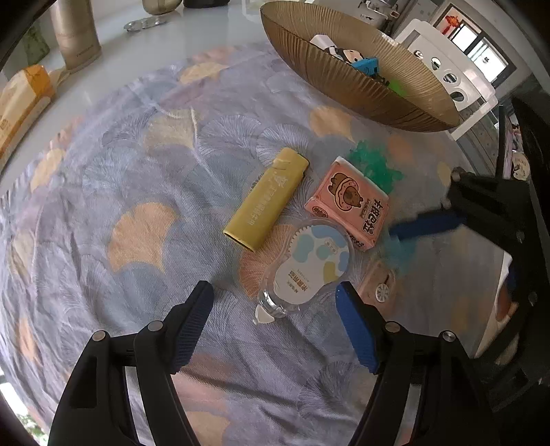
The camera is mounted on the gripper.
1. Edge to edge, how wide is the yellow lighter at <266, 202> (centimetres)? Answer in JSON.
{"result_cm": 2.4}
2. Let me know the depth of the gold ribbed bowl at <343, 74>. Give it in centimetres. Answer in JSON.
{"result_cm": 11.7}
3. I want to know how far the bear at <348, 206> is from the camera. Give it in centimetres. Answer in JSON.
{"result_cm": 13.5}
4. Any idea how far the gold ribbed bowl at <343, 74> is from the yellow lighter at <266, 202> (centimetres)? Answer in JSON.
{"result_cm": 11.1}
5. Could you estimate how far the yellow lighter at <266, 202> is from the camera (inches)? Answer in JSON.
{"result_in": 5.2}
